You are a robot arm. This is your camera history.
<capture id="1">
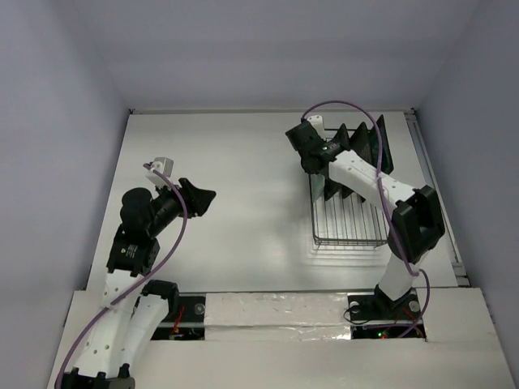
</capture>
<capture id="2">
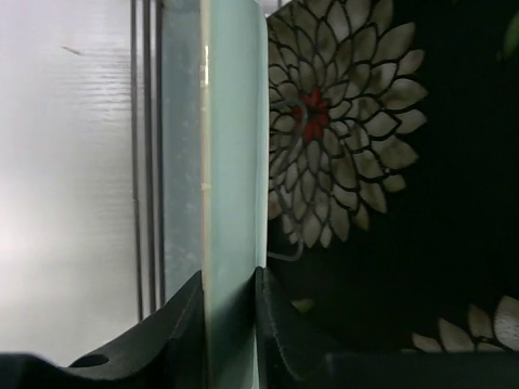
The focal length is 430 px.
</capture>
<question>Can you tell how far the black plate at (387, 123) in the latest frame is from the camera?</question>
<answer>18.3 cm</answer>
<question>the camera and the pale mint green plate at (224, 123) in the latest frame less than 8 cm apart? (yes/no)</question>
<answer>no</answer>
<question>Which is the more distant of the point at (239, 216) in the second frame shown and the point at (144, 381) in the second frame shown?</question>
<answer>the point at (239, 216) in the second frame shown</answer>
